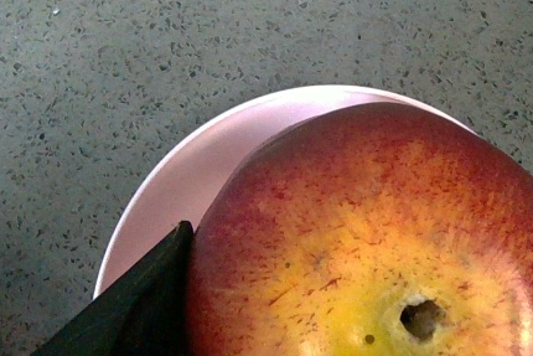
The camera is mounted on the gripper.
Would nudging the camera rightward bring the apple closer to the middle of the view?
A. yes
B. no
A
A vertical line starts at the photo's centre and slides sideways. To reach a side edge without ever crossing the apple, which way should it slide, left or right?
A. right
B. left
B
